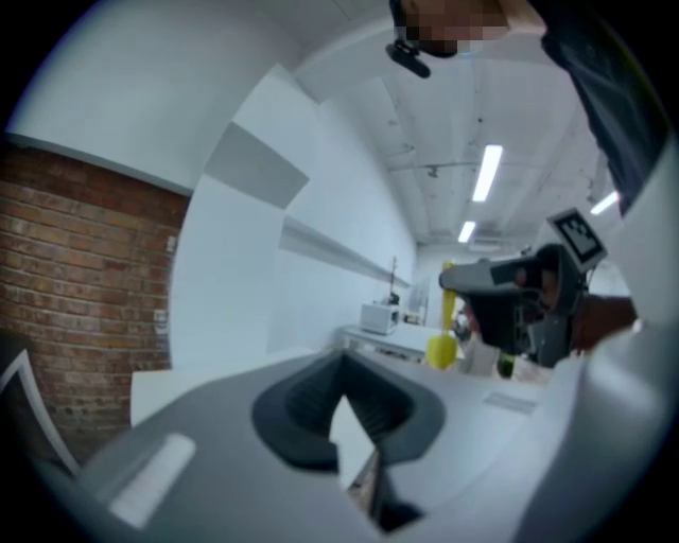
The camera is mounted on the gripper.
<question>I'd like to know the distance between the surface at (385, 171) and the brush seen at (442, 347).</question>
<answer>about 8.3 feet</answer>
<question>Is the surface at (385, 171) nearer than 10 feet to the camera or not? Write 1 for yes and 0 for no.</question>
<answer>1</answer>
<question>Is the surface at (325, 247) at a shallower depth than the brush seen at (442, 347)? Write 1 for yes and 0 for no.</question>
<answer>0</answer>
<question>Need depth of the surface at (343, 344) from the camera.</question>
<answer>about 5.2 feet</answer>
<question>Can you tell how far the surface at (364, 291) is from the camera?</question>
<answer>about 6.3 feet</answer>
<question>distance camera the surface at (419, 156)</question>
<answer>about 6.2 feet</answer>
